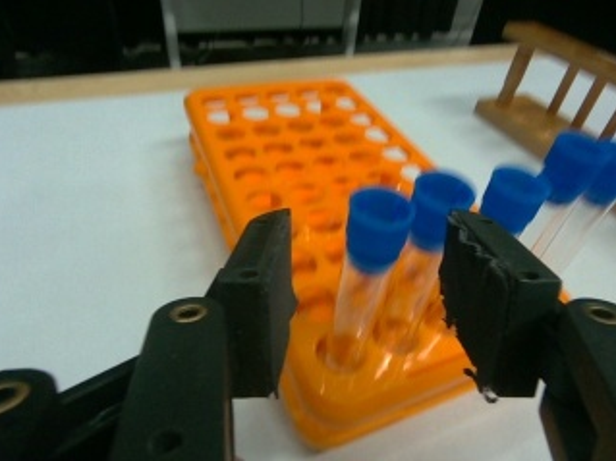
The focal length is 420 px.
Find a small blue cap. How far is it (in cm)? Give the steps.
Location: (443, 191)
Edge pixels: (412, 237), (455, 176)
Size in pixels = sqrt((455 - 412)^2 + (237 - 176)^2) = 75 px
Physical size: about 1.7 cm
Distance = focal length * physical size / size in pixels = 420 * 1.7 / 75 = 9.5 cm
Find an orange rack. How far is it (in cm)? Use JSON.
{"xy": [294, 143], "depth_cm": 25.1}
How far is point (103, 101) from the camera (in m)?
0.361
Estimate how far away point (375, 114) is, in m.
0.289
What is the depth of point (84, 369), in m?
0.184
